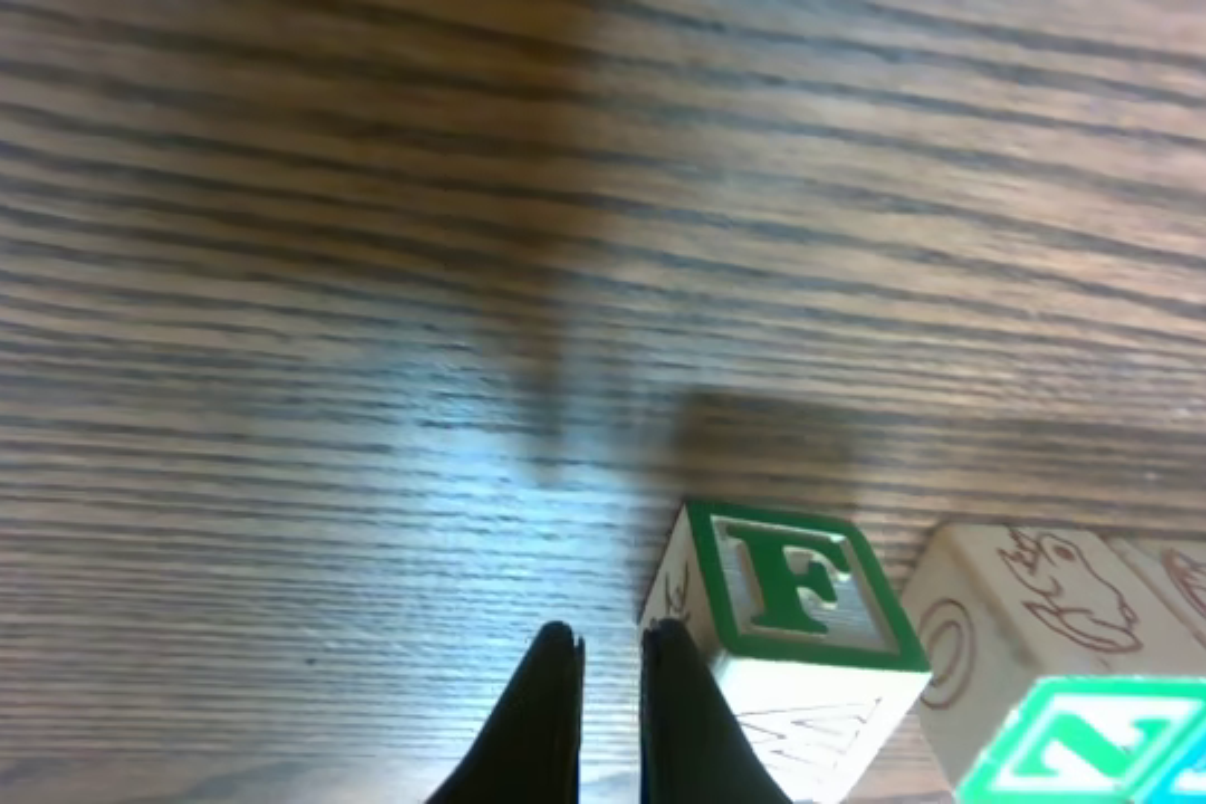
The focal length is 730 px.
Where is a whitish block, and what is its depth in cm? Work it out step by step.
Location: (773, 588)
Opposite edges: (691, 504), (886, 739)
Apparent size = √((886 − 691)² + (739 − 504)²) = 305 px
Actual size ≈ 4.1 cm
Depth = focal length × actual size ÷ apparent size = 730 × 4.1 ÷ 305 = 9.8 cm
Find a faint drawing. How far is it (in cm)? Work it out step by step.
Location: (1082, 610)
Opposite edges: (1010, 531), (1118, 650)
Apparent size = √((1118 − 1010)² + (650 − 531)²) = 161 px
Actual size ≈ 2.3 cm
Depth = focal length × actual size ÷ apparent size = 730 × 2.3 ÷ 161 = 10.4 cm
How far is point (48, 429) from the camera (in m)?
0.099
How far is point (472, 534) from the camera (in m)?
0.114
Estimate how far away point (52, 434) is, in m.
0.099
